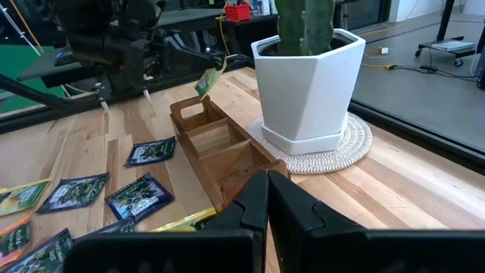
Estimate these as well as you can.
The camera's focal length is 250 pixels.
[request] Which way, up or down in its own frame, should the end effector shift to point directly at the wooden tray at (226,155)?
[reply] It's down.
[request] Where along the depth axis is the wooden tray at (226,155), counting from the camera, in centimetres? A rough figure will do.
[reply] It's roughly 30cm from the lens.
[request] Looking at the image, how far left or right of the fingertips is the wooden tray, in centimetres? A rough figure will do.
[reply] Should be 4cm left.
